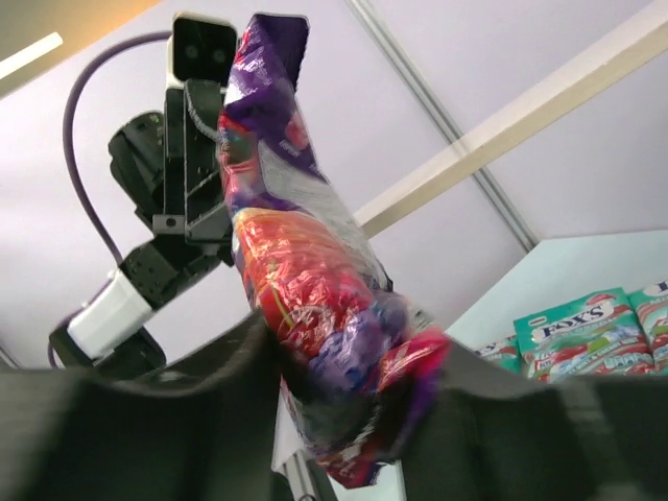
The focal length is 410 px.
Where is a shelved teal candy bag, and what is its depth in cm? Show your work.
Position in the image: (590, 334)
Opposite edges: (522, 355), (640, 328)
Size in pixels = sqrt((640 - 522)^2 + (355 - 328)^2) = 121 px
Physical size: about 13.0 cm
Depth = focal length * physical size / size in pixels = 410 * 13.0 / 121 = 44.0 cm
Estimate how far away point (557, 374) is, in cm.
42.2
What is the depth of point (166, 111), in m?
0.257
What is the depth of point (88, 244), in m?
0.802
